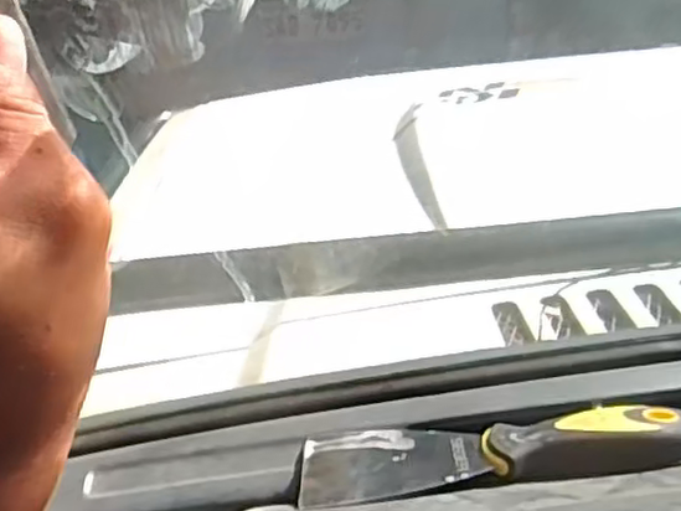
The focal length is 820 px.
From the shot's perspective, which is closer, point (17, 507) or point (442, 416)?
point (17, 507)

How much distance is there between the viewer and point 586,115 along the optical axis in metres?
1.104

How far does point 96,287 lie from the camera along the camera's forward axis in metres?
0.190

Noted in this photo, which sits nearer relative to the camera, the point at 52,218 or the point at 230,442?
the point at 52,218

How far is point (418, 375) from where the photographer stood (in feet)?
1.743

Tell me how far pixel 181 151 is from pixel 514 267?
34.03 inches

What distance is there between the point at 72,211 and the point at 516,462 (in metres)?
0.301

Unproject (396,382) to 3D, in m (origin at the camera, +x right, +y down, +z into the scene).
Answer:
(0.035, 0.079, 0.523)

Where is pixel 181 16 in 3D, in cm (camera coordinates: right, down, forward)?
(-4.1, -6.2, 21.2)

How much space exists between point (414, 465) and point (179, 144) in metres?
1.043

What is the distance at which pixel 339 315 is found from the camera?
0.727 meters

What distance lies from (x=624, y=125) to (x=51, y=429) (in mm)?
1015

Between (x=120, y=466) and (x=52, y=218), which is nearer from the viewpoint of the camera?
(x=52, y=218)

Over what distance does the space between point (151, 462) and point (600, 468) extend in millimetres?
239

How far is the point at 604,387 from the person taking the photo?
484mm

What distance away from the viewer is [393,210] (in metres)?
1.077

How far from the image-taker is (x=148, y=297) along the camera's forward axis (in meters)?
0.591

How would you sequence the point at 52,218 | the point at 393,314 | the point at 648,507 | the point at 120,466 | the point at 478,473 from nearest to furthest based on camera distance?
the point at 52,218 < the point at 648,507 < the point at 478,473 < the point at 120,466 < the point at 393,314

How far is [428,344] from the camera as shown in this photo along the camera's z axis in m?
0.690

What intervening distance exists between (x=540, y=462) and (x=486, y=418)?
49 millimetres

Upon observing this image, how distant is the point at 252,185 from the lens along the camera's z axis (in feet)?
3.992

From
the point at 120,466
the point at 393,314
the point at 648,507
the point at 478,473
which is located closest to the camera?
the point at 648,507

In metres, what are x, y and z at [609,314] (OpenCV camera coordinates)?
(0.221, 0.048, 0.675)
